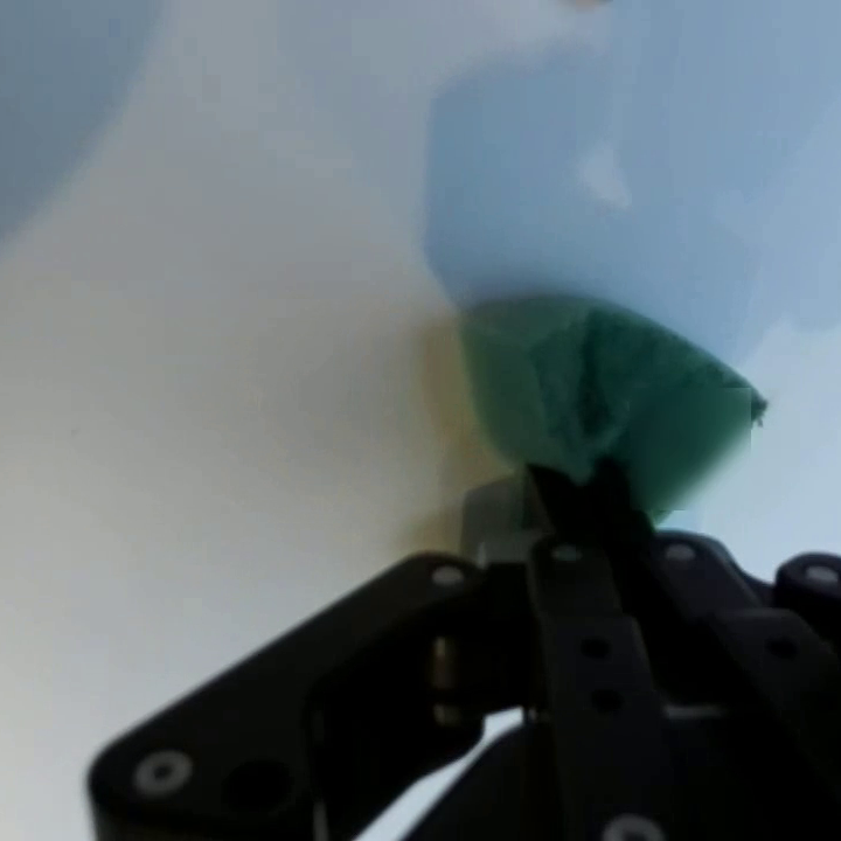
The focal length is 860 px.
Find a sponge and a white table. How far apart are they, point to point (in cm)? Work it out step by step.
Sponge: at (666, 387), depth ≈ 15.8 cm
White table: at (151, 468), depth ≈ 16.4 cm
Difference across the image ≈ 9.8 cm
Depth difference = 16.4 - 15.8 = 0.6 cm
Distance = √(difference across the image² + depth difference²) = √(9.8² + 0.6²) = 9.8 cm
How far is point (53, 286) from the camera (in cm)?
15.1
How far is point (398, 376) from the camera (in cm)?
16.9
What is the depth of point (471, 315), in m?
0.169
